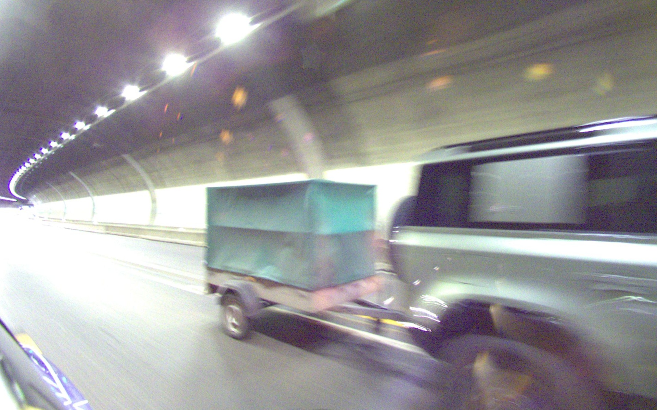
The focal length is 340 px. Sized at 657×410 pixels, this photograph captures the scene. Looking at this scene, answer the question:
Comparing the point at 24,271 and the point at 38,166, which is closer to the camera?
the point at 24,271

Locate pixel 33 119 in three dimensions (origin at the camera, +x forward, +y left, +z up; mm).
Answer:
(25352, 21564, 6110)

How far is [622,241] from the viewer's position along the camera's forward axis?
161 cm

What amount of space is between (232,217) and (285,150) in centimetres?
1270

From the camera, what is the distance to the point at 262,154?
60.0ft

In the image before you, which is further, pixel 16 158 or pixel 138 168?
pixel 16 158

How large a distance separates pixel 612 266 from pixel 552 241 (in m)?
0.25

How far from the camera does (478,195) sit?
2077 mm

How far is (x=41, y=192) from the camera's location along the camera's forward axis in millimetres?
70982

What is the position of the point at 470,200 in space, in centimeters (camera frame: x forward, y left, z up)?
(208, -89, 2)

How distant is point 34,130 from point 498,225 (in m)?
37.2

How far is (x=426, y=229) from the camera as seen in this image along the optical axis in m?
2.19

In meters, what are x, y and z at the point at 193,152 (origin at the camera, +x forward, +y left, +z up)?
(22.00, 8.38, 3.21)

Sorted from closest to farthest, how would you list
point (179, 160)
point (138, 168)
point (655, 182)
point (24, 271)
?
point (655, 182) → point (24, 271) → point (179, 160) → point (138, 168)

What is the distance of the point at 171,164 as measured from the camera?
25.1 metres

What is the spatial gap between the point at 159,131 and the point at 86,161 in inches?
731

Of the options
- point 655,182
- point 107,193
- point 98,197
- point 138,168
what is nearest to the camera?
point 655,182

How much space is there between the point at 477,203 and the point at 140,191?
3440 centimetres

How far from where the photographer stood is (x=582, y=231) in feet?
5.50

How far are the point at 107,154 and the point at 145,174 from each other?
15.3 feet

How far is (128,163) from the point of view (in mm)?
29477

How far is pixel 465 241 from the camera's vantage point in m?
1.98
